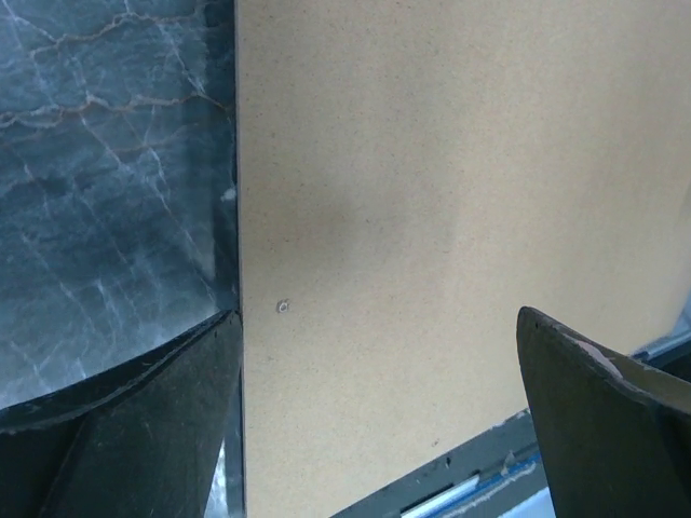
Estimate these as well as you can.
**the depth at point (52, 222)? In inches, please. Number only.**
5.0

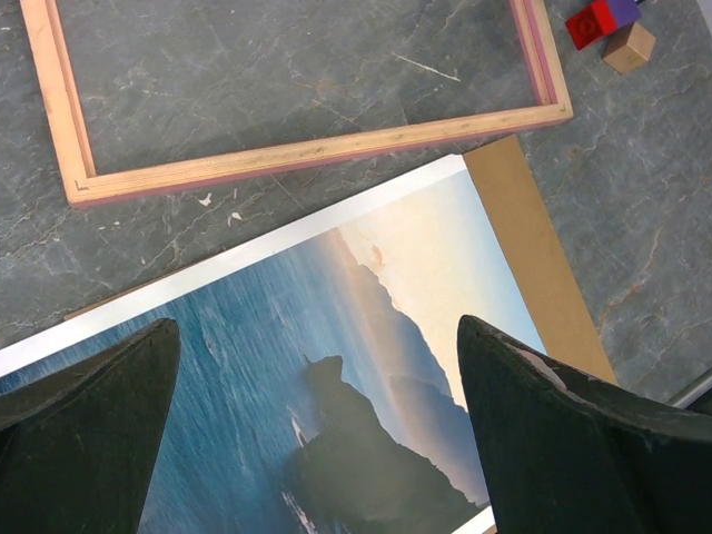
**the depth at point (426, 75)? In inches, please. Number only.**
17.0

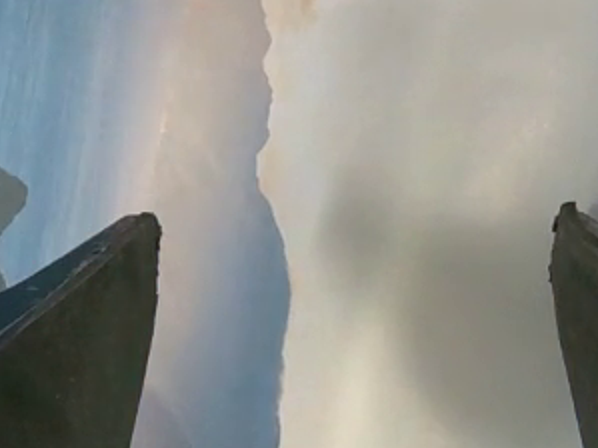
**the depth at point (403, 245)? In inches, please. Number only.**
6.7

